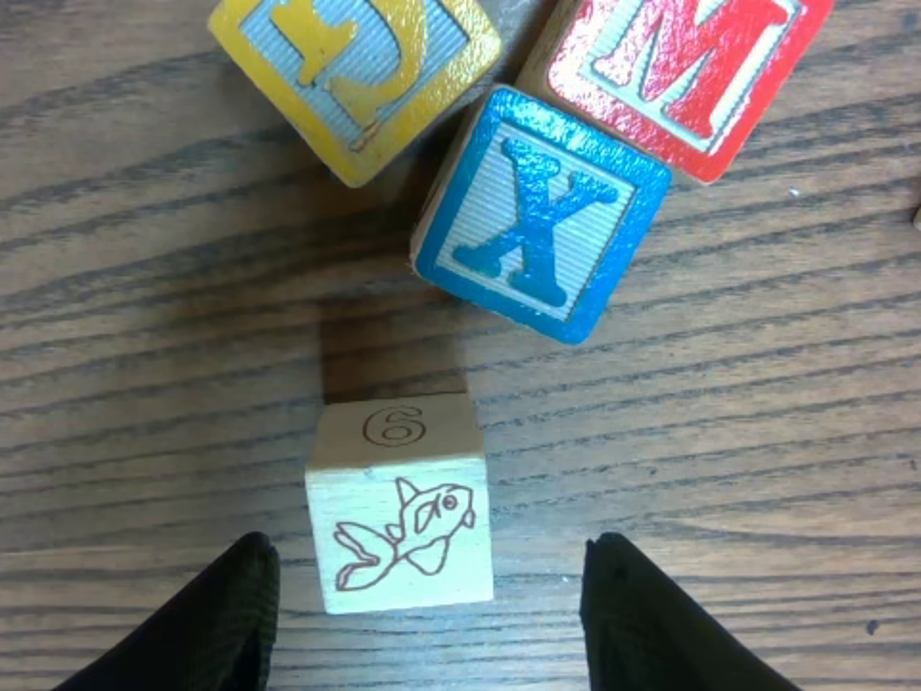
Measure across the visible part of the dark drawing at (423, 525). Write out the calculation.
Real size ≈ 2.4 cm
Edge pixels: (339, 542), (474, 515)
Size in pixels = sqrt((474 - 339)^2 + (542 - 515)^2) = 138 px
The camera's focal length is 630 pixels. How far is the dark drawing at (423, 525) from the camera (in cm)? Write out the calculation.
Depth = focal length * real size / size in pixels = 630 * 2.4 / 138 = 11.0 cm
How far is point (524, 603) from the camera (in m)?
0.147
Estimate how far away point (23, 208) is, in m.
0.119
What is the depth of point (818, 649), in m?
0.153
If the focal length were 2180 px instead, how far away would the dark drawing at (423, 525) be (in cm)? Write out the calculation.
Depth = focal length * real size / size in pixels = 2180 * 2.4 / 138 = 37.9 cm
